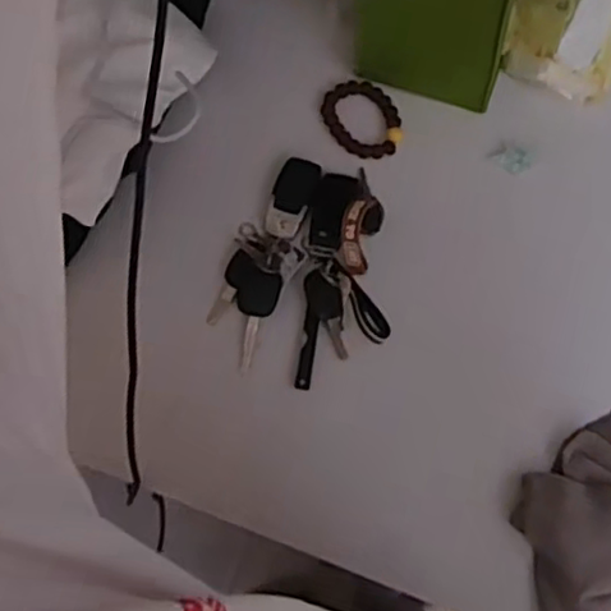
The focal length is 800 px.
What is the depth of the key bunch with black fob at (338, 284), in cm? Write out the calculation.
Endpoints: (322, 175), (308, 389)
Actual span: about 17.7 cm
Span in pixels = sqrt((322 - 308)^2 + (389 - 175)^2) = 214 px
Distance = focal length * actual span / span in pixels = 800 * 17.7 / 214 = 66.2 cm
